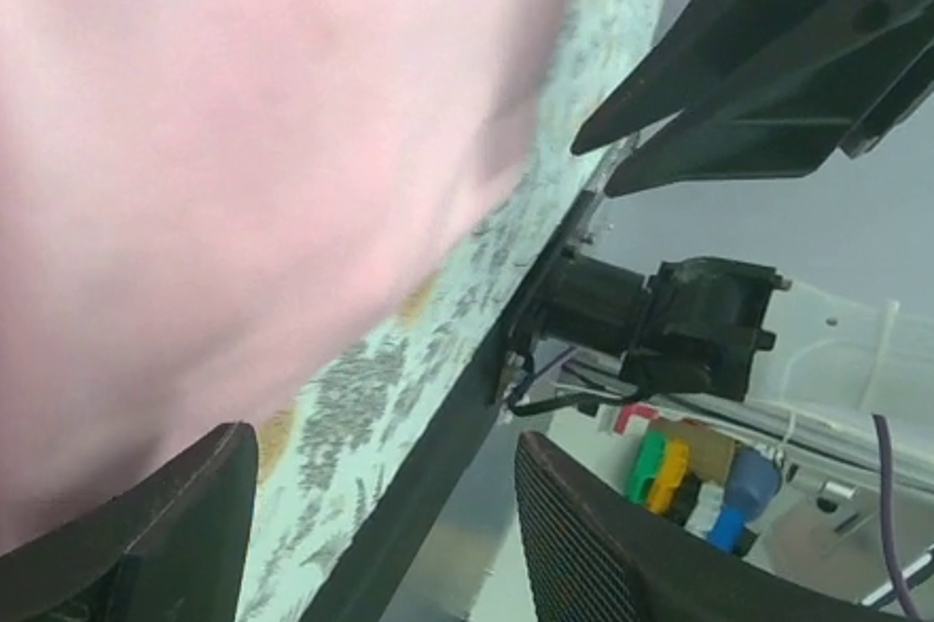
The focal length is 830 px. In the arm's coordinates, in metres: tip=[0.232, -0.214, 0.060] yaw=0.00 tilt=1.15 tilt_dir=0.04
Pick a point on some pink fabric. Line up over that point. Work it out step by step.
Pink fabric: at (94, 216)
Going straight down, the gripper lands at: (184, 368)
Offset right in the image ~ -0.011 m
Offset up in the image ~ 0.046 m
Image right, in the arm's axes = (cos(yaw), sin(yaw)) = (cos(0.00), sin(0.00)) = (1.000, 0.000)
Image up, in the arm's axes = (-sin(yaw), cos(yaw)) = (0.000, 1.000)
Move = offset right * image right + offset up * image up = -0.011 * (1.000, 0.000) + 0.046 * (0.000, 1.000) = (-0.011, 0.046) m
Goal = tip + move = (0.232, -0.214) + (-0.011, 0.046) = (0.221, -0.168) m
Length of the move = sqrt((-0.011)**2 + 0.046**2) = 0.047 m
Lined up already (within 0.02 m)? 0.047 >= 0.02, so no
